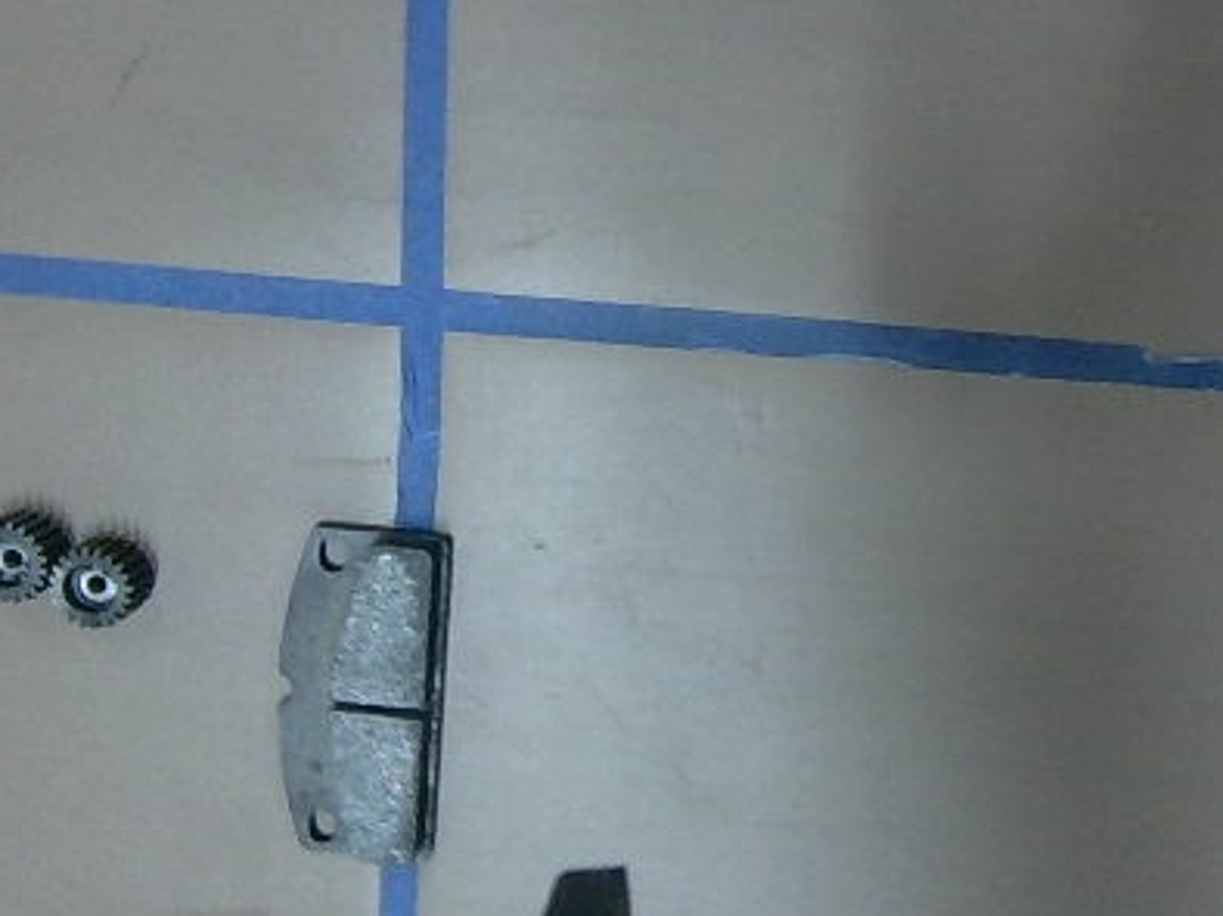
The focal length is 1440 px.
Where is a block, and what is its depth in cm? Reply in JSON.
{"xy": [370, 687], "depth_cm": 36.5}
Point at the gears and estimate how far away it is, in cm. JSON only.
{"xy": [63, 569], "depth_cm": 35.7}
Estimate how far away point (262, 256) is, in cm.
35.2
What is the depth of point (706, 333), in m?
0.354
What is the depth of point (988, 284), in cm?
35.1
